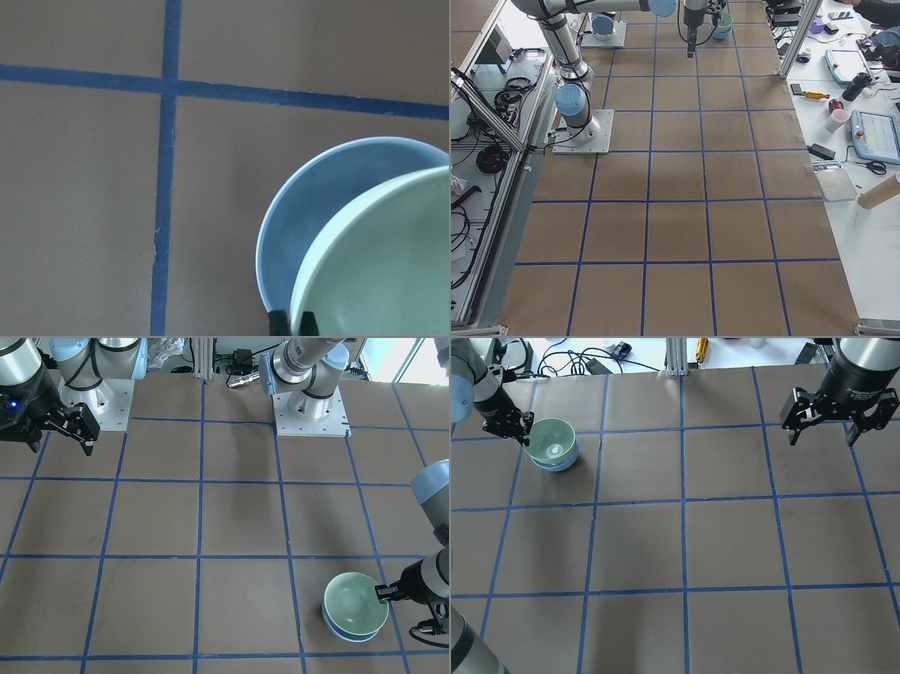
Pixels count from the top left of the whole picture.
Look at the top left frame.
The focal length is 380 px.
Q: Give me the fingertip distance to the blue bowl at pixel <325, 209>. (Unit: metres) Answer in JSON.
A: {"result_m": 0.101}
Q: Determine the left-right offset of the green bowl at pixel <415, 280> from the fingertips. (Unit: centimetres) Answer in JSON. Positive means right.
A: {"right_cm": 6.3}
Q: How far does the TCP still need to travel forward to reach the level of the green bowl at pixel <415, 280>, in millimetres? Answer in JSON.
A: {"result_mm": 28}
